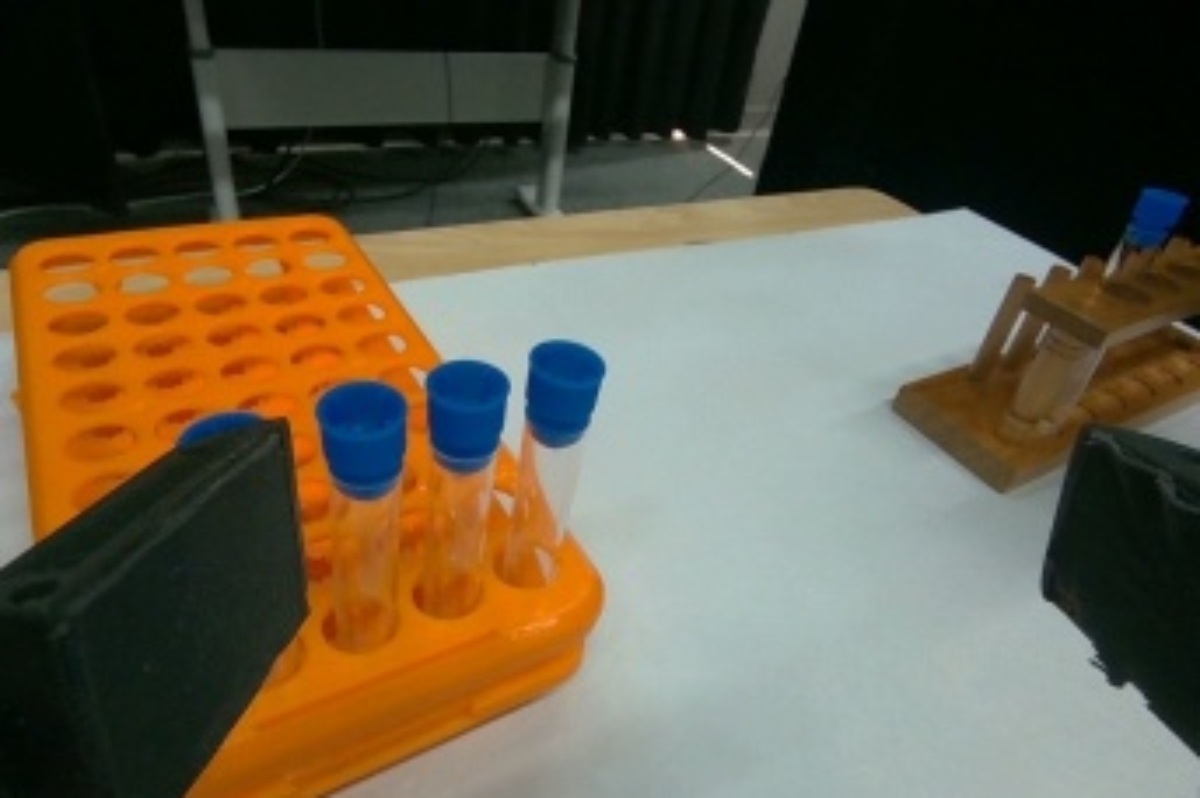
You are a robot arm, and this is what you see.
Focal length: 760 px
If the image is cropped to the columns between its left edge and the blue-capped tube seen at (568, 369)'s center, is the blue cap seen at (362, 407)'s center inside the crop?
yes

Reading this image like a line of Arabic text, which would you reach first, the blue cap seen at (362, 407) or the blue-capped tube?
the blue-capped tube

Suppose I mirror this picture across its vertical axis. Would the orange rack seen at (187, 323) then appear on the left or right?
right

If this photo were cut into a left photo and a right photo, which one, right or left, would the orange rack seen at (187, 323) mostly fit into?
left

